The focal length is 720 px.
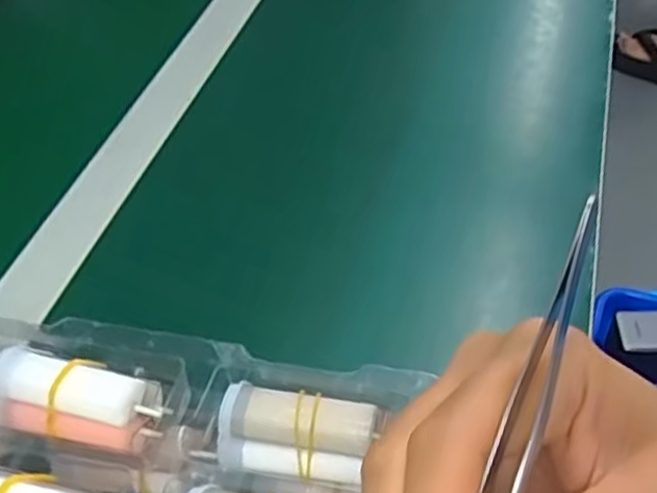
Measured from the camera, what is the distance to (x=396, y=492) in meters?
0.155

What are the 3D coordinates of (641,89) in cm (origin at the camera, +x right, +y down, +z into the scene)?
(79.6, -39.5, 180.0)

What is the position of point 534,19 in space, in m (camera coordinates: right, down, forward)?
(0.171, -0.184, 0.602)

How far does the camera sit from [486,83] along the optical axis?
2.726 feet

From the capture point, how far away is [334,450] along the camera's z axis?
0.877 ft

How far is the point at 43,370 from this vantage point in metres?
0.300

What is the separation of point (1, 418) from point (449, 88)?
650mm

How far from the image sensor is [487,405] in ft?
0.499

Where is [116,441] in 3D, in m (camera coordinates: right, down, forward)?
(-0.082, 0.077, 0.287)

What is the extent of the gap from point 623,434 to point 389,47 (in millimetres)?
690

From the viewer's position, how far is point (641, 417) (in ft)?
0.556

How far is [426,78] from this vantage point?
2.728 feet

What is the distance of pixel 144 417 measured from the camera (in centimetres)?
29.6

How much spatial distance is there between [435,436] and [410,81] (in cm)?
72.7

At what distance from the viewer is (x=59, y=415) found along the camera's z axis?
29.4cm

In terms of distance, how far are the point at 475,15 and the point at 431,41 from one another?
0.054 m

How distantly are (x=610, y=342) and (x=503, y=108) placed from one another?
314 mm
